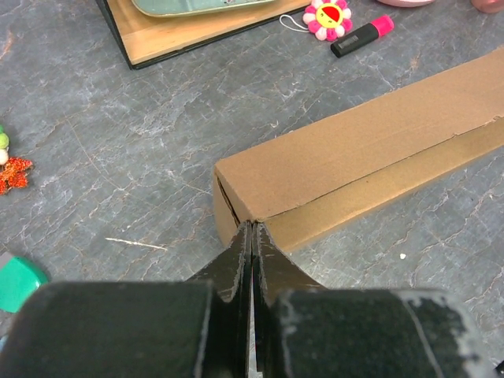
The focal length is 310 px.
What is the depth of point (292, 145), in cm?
19.4
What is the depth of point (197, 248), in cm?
34.2
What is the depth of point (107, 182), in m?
0.354
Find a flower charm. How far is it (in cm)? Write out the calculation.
Location: (326, 17)
Opposite edges: (303, 20), (350, 20)
Size in the image = 350 - 303 = 47 px
Actual size ≈ 7.0 cm
Distance = focal length * actual size / size in the image = 310 * 7.0 / 47 = 46.2 cm
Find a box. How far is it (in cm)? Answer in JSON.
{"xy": [303, 183], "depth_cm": 17.9}
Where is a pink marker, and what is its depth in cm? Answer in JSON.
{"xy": [379, 27], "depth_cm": 45.0}
